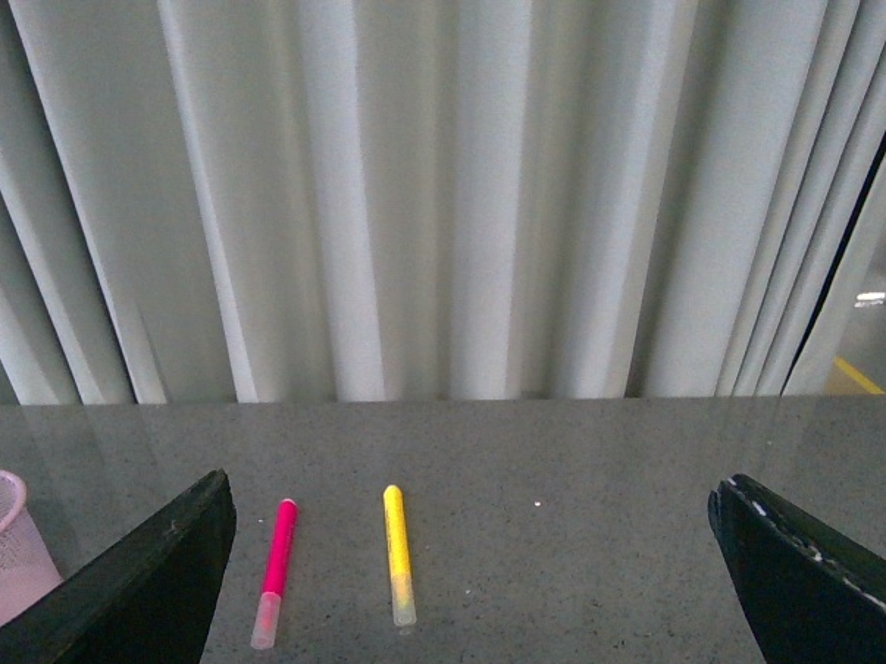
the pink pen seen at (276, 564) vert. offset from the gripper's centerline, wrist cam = down by 287 millimetres
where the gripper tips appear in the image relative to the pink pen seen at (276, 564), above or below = above
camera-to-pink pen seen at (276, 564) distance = 442 millimetres
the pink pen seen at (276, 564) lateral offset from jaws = left by 115 millimetres
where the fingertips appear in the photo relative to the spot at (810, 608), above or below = above
